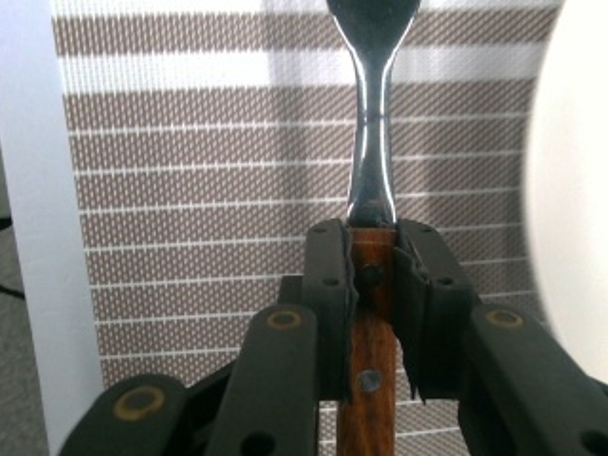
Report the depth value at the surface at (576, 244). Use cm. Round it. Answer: 12
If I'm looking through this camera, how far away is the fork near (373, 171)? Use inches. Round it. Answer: 4
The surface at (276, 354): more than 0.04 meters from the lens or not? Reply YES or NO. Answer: YES
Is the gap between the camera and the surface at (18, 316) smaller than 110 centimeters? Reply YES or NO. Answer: YES
